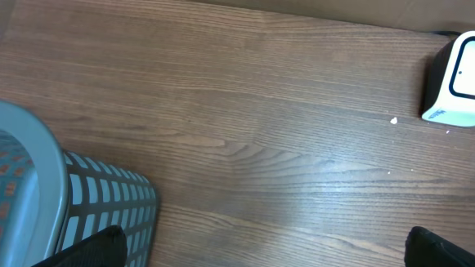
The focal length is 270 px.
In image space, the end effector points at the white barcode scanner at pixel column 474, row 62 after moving up.
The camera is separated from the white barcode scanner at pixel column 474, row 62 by 37.6 cm.
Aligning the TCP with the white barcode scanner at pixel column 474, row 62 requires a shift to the right.
